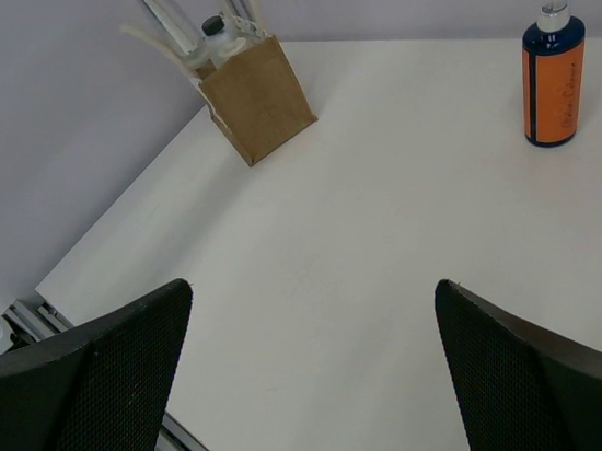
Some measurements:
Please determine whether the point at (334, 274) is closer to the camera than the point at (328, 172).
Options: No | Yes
Yes
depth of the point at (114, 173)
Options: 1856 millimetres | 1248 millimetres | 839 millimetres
839 millimetres
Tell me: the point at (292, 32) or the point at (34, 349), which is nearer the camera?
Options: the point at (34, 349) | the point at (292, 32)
the point at (34, 349)
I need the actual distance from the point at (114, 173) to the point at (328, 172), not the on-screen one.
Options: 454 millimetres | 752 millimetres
454 millimetres
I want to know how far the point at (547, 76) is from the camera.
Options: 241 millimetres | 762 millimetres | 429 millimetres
429 millimetres
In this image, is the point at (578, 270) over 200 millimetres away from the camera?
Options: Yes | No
Yes
